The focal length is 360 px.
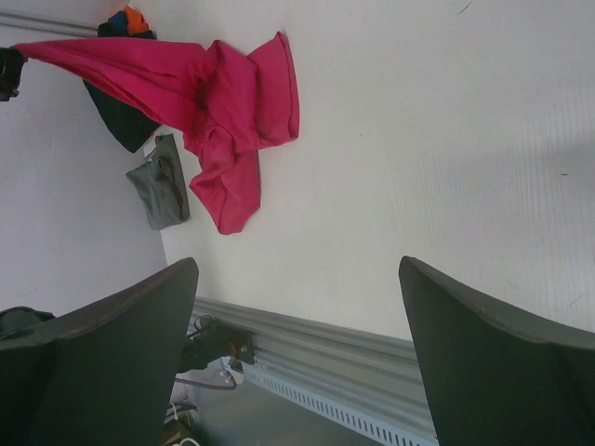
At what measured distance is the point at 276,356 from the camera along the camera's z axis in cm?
66.6

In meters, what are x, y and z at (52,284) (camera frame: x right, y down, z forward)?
(-0.569, 0.131, 0.830)

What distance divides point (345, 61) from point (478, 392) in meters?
0.426

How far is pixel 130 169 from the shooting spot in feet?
3.160

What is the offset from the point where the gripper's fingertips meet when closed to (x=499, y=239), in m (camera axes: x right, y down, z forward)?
(0.196, -0.007, 0.200)

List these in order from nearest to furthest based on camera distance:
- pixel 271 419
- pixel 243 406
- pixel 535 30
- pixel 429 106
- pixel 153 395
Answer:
pixel 153 395, pixel 535 30, pixel 429 106, pixel 271 419, pixel 243 406

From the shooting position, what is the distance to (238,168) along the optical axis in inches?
23.40

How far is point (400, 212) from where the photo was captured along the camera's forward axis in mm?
423

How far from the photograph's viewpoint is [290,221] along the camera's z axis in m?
0.568

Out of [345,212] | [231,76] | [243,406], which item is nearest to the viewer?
[345,212]

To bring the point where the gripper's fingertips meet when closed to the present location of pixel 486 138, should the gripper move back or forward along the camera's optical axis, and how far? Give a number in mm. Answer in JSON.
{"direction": "forward", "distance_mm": 191}

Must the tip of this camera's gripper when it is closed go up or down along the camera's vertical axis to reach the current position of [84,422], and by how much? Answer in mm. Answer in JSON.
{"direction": "down", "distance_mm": 23}

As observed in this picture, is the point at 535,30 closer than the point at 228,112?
Yes

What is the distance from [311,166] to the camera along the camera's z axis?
51.1 cm

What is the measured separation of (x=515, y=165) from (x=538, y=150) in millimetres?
22

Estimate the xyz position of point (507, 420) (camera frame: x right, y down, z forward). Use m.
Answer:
(0.043, 0.040, 0.075)

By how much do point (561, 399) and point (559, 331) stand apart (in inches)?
0.82

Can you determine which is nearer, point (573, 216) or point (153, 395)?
point (153, 395)

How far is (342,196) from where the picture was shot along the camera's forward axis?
1.580 ft

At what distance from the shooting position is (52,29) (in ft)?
2.790

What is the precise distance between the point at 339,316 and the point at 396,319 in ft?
0.323

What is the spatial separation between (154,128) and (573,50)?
30.70 inches

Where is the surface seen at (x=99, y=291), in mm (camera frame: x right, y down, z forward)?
(-497, 158, 895)

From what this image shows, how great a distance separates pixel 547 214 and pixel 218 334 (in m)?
0.632

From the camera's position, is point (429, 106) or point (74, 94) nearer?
point (429, 106)

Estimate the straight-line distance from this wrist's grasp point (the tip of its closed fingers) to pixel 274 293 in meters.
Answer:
0.499

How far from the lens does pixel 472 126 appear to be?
347 mm
